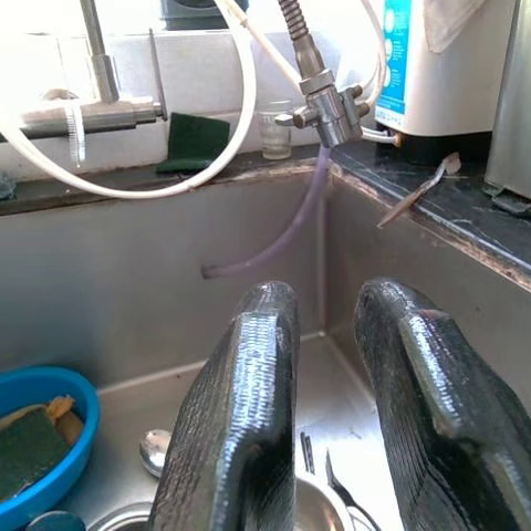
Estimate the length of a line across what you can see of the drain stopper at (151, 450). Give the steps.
Actual size ≈ 3.9 cm
Endpoints: (147, 470), (157, 429)
Size in the image = √((157 − 147)² + (470 − 429)²) = 42 px
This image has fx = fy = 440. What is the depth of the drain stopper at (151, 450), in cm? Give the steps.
Distance from the camera = focal length × actual size ÷ size in the image = 440 × 3.9 ÷ 42 = 40.9 cm
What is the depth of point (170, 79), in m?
0.44
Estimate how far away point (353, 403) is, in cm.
48.1
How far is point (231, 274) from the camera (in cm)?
50.3
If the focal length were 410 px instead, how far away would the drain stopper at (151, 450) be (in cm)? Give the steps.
Distance from the camera = focal length × actual size ÷ size in the image = 410 × 3.9 ÷ 42 = 38.1 cm
